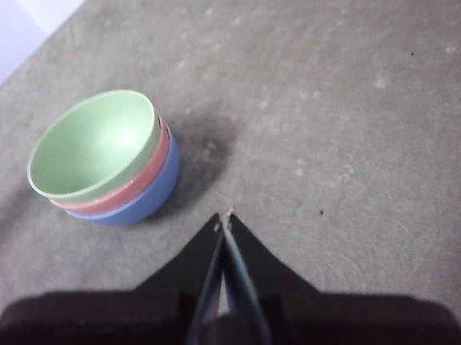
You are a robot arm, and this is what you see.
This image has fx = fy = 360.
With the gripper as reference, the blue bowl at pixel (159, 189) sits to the left.
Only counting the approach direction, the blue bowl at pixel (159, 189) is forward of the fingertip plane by 23.7 cm.
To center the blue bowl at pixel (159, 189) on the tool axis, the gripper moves 7.1 cm to the left and 10.8 cm down.
